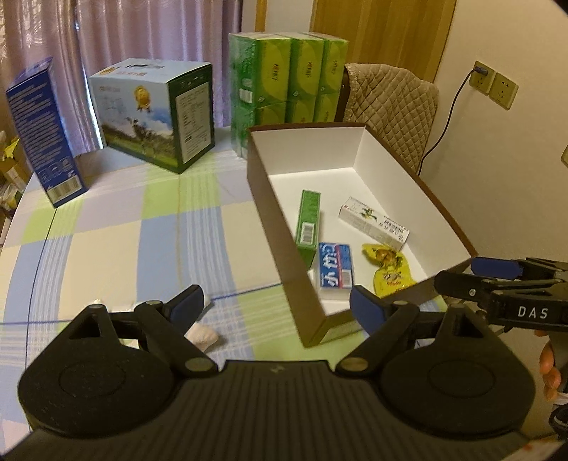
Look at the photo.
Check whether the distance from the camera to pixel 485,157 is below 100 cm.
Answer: Yes.
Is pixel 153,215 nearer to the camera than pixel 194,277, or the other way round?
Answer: Pixel 194,277.
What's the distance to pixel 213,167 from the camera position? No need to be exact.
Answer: Roughly 54 cm.
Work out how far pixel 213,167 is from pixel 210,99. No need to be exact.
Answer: Roughly 15 cm.
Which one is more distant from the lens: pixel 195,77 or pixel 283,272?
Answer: Pixel 195,77.
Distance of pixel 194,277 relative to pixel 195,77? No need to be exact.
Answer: Roughly 35 cm.
